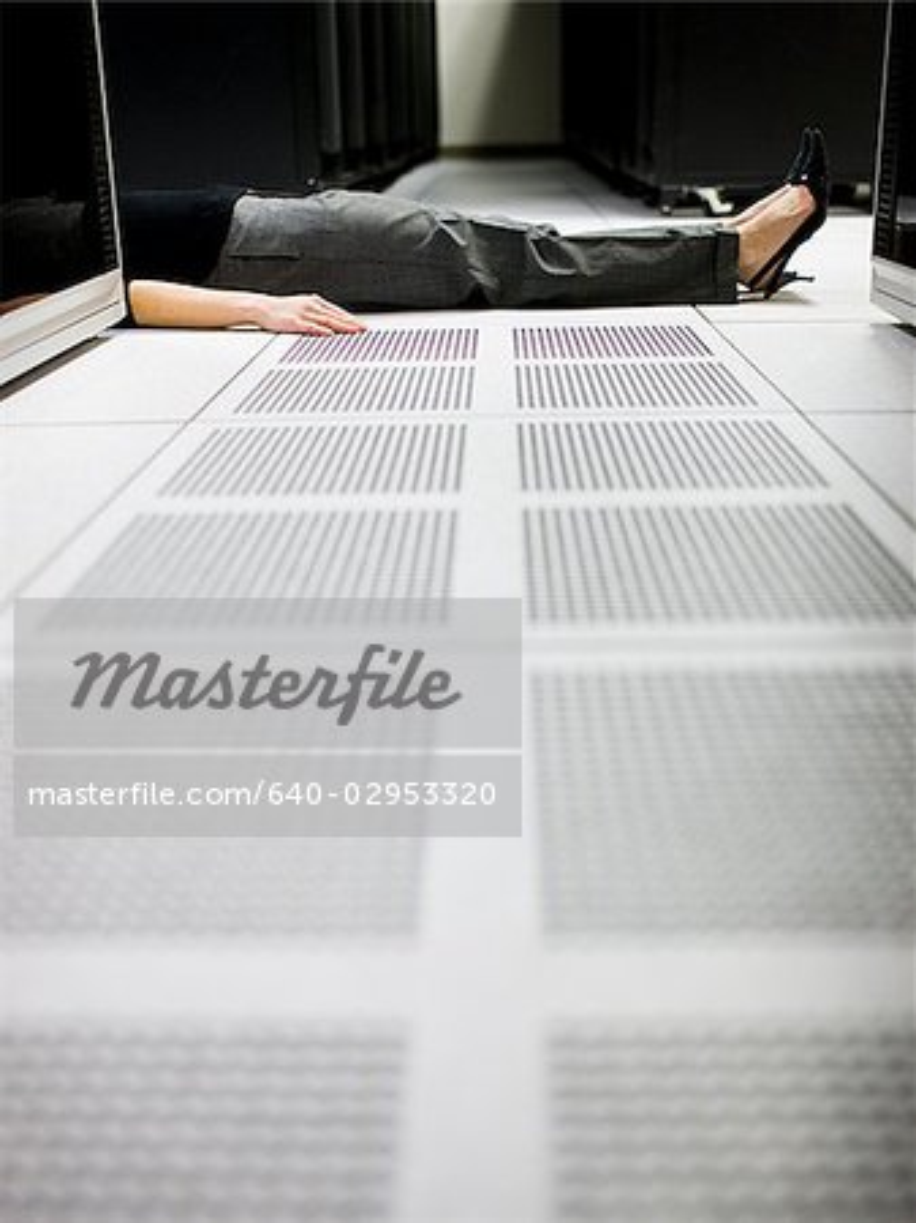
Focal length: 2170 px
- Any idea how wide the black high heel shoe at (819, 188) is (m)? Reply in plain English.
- Around 0.09 m, I'd say.
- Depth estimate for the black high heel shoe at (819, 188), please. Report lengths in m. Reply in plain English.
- Maybe 3.56 m.
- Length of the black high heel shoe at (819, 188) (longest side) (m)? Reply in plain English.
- It measures roughly 0.28 m.
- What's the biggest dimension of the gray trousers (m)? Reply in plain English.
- Somewhere around 0.84 m.
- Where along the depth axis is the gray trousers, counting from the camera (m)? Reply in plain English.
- Close to 3.57 m.
